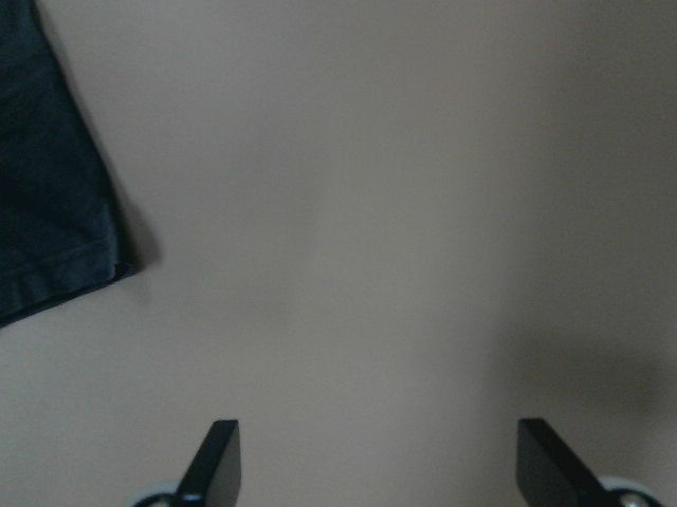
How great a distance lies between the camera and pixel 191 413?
0.284m

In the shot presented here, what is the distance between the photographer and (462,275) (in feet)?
0.959

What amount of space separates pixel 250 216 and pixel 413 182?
103mm

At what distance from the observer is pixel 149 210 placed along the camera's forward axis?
30.6cm

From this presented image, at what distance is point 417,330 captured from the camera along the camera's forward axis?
0.288 meters

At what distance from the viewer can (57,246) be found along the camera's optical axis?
0.997 ft

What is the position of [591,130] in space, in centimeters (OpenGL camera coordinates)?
(15.9, 7.7, -30.8)

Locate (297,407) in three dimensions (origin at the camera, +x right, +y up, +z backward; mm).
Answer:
(-24, -90, -281)

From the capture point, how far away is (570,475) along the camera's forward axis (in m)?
0.109

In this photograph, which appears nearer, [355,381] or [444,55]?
[355,381]

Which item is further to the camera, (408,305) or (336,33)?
(336,33)

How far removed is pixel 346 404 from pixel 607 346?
160 millimetres

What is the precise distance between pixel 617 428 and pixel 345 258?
0.188 metres

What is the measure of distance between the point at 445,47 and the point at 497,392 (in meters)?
0.219

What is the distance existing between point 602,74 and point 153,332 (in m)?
0.325

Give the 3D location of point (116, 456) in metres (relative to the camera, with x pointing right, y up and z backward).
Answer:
(-0.128, -0.118, -0.280)

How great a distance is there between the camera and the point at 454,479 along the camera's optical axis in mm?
277

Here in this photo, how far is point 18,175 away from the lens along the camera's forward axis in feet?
1.019

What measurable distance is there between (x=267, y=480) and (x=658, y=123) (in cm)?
32.5

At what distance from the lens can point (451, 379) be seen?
28.5 centimetres

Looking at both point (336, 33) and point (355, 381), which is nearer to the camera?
point (355, 381)
